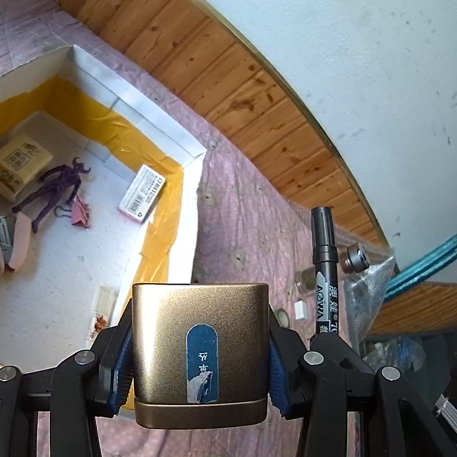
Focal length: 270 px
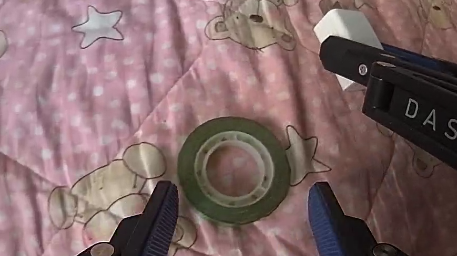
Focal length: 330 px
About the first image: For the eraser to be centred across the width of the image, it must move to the right.
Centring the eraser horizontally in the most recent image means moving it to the left.
